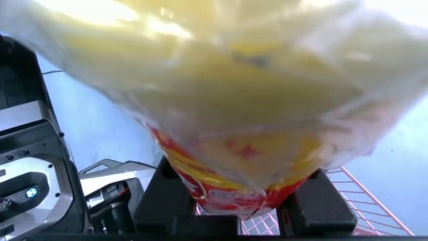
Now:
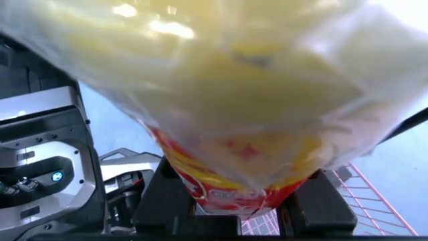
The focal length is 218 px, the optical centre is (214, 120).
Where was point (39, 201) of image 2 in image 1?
[13, 219]
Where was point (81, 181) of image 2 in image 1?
[57, 195]
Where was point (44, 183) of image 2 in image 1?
[18, 200]
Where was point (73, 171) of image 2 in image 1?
[48, 185]
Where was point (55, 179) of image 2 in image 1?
[29, 195]
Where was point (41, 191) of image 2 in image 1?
[15, 209]
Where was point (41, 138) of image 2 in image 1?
[12, 155]
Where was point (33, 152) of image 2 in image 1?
[3, 171]
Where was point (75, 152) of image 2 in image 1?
[49, 167]
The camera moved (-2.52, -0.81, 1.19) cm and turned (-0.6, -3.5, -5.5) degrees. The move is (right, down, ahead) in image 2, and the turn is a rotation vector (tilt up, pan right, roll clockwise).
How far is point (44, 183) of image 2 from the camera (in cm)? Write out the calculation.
In image 1: (18, 200)
Lens distortion: small
Corrected for the turn = (18, 200) rotated by (0.6, 3.5, 5.5) degrees = (35, 176)
Disparity in x = 35 - 44 = -9 px, too small to triangulate
Depth by eye ≈ 41.5 cm
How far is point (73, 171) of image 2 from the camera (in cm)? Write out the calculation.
In image 1: (48, 185)
Lens distortion: small
Corrected for the turn = (48, 185) rotated by (0.6, 3.5, 5.5) degrees = (64, 165)
Disparity in x = 64 - 73 = -9 px, too small to triangulate
Depth by eye ≈ 41.9 cm
